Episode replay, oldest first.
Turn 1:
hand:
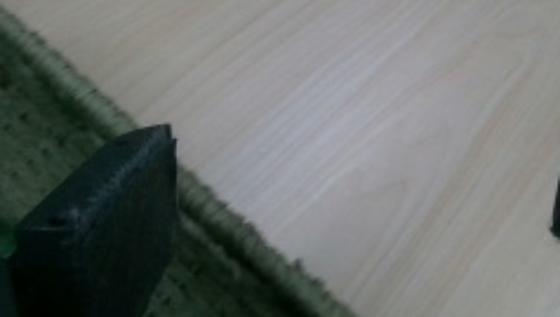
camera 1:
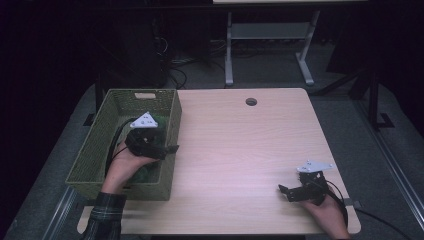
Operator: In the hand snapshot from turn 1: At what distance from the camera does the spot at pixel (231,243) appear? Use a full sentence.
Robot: From where the picture was taken, the spot at pixel (231,243) is about 4.9 inches away.
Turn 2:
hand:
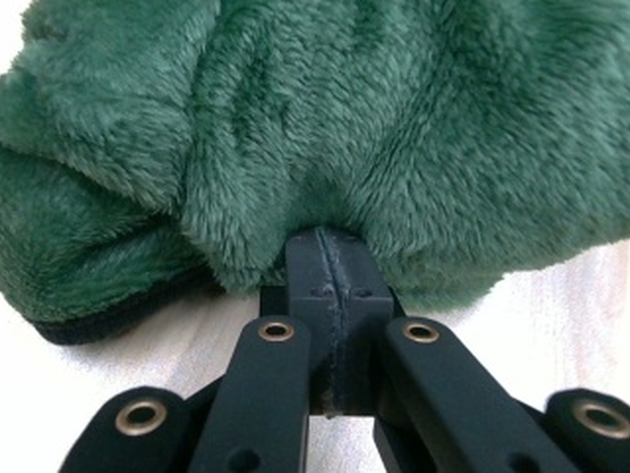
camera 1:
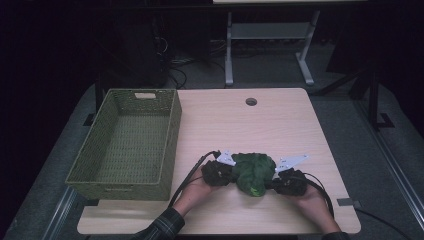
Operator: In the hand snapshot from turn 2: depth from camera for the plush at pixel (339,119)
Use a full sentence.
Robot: The plush at pixel (339,119) appears at a camera distance of 3.7 inches.
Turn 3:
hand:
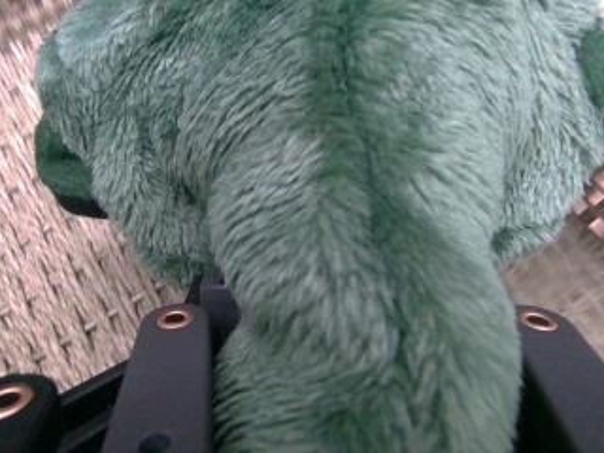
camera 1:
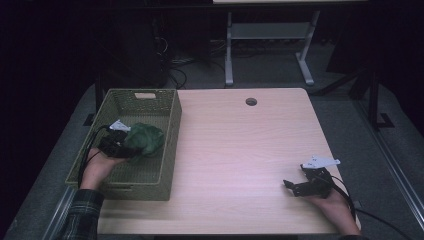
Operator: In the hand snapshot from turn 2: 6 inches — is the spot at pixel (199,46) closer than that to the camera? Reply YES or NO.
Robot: YES
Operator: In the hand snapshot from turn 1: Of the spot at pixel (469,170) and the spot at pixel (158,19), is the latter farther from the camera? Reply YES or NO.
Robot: YES
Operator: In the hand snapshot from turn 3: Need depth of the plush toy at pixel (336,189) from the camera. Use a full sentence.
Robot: The distance between the camera and the plush toy at pixel (336,189) comes out to 2.7 inches.
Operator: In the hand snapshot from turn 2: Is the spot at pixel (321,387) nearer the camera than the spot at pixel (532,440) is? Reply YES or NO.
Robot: NO
